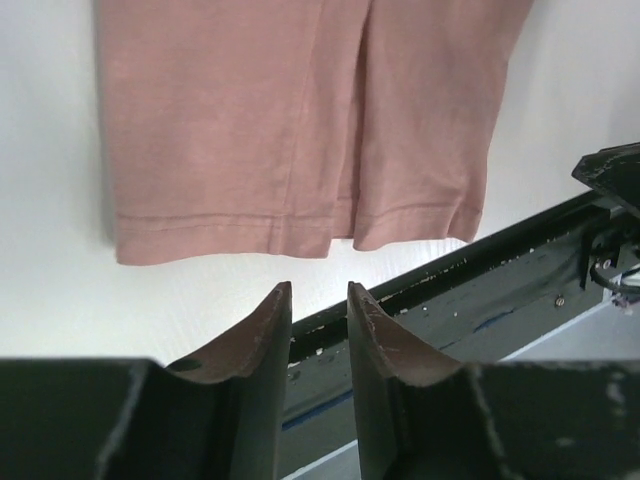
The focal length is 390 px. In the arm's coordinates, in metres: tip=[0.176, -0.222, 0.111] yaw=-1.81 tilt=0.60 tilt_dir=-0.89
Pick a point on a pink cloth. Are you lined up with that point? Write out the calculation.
Pink cloth: at (283, 127)
Spot straight below the gripper: (258, 209)
Offset right in the image ≈ 0.018 m
Offset up in the image ≈ 0.045 m
Image right, in the arm's axes = (cos(yaw), sin(yaw)) = (cos(-1.81), sin(-1.81)) = (-0.237, -0.972)
Image up, in the arm's axes = (-sin(yaw), cos(yaw)) = (0.972, -0.237)
Move = offset right · image right + offset up · image up = 0.018 · (-0.237, -0.972) + 0.045 · (0.972, -0.237) = (0.039, -0.028) m
Target = tip + move = (0.176, -0.222) + (0.039, -0.028) = (0.215, -0.250) m
Length of the move = √(0.039² + (-0.028)²) = 0.048 m
Lined up (within 0.02 m)? 0.048 ≥ 0.02, so no
